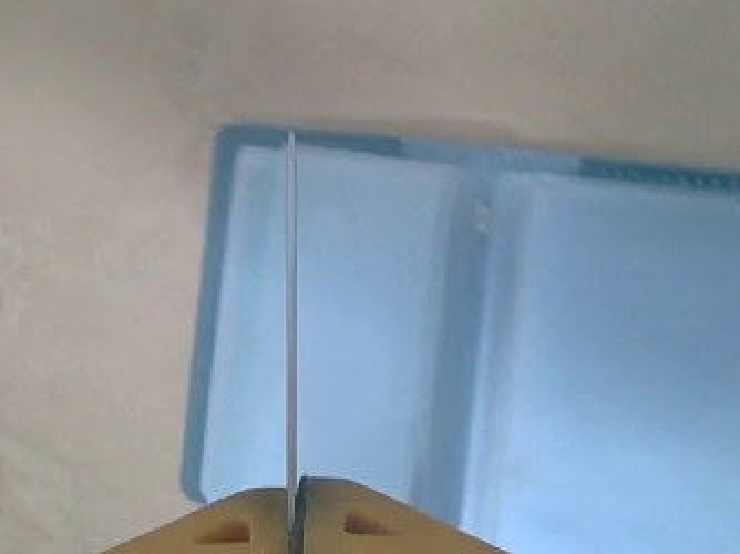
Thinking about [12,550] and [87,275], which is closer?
[87,275]

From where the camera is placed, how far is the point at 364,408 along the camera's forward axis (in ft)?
0.685

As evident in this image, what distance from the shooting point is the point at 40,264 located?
0.938ft

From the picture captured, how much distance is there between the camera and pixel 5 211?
0.296 metres

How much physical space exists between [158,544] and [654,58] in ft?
0.456

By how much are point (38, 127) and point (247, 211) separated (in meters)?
0.103

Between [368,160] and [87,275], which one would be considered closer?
[368,160]

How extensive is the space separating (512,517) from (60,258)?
16.8cm

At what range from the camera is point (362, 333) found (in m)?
0.208

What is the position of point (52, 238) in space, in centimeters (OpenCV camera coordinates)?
(-10.5, -1.3, 28.1)

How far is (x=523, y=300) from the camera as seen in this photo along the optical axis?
0.611 ft

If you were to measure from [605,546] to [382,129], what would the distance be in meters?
0.102

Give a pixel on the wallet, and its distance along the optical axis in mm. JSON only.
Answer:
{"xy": [568, 351], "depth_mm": 182}

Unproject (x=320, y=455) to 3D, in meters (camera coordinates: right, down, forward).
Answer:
(-0.013, 0.043, 0.216)

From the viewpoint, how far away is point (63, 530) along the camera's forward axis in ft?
0.935

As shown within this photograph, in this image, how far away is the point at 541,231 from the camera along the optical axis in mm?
184

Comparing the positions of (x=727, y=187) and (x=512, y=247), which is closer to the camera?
(x=727, y=187)

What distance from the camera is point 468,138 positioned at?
197 millimetres
